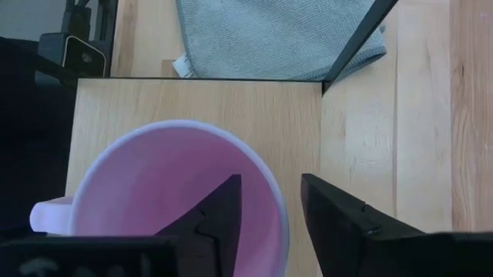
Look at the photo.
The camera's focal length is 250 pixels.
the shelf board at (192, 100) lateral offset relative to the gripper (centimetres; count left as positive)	5.2
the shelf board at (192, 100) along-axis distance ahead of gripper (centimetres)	9.3
